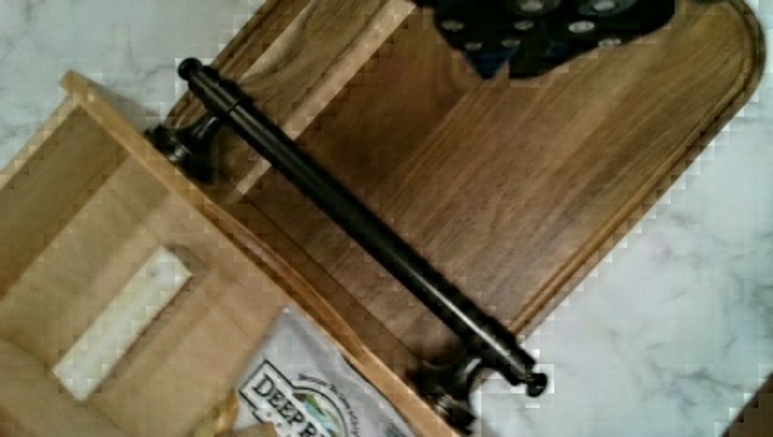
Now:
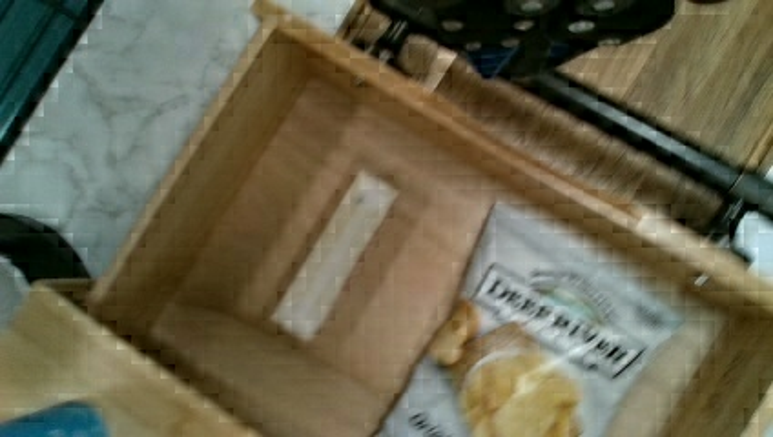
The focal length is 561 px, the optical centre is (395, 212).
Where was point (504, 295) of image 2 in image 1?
[267, 394]
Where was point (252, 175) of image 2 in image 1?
[74, 221]
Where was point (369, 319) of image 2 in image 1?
[156, 383]
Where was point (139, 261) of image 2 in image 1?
out of view
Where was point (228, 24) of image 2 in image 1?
[92, 59]
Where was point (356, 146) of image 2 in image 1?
[176, 210]
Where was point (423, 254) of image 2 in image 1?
[219, 330]
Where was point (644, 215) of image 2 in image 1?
[372, 362]
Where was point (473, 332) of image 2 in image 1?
[229, 424]
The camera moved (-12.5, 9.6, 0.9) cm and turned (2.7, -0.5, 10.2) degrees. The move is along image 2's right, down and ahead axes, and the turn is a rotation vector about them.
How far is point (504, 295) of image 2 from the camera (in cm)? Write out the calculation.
In image 1: (267, 394)
Lens distortion: small
Corrected for the turn = (267, 394) rotated by (-2.7, 0.5, -10.2) degrees = (307, 443)
Parallax in x = 307 - 504 = -197 px
Pixels from centre = 307 - 395 = -88 px
Depth = (focal length * move right - pixels from centre * move ahead) / parallax = (561 * (-12.5) - (-88) * 0.9) / (-197) = (-7012.5 - (-79.2)) / (-197) = -6933.3 / (-197) = 35.2 cm
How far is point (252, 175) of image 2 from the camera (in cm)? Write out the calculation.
In image 1: (74, 221)
Lens distortion: small
Corrected for the turn = (74, 221) rotated by (-2.7, 0.5, -10.2) degrees = (88, 304)
Parallax in x = 88 - 252 = -164 px
Pixels from centre = 88 - 395 = -307 px
Depth = (focal length * move right - pixels from centre * move ahead) / parallax = (561 * (-12.5) - (-307) * 0.9) / (-164) = (-7012.5 - (-276.3)) / (-164) = -6736.2 / (-164) = 41.1 cm
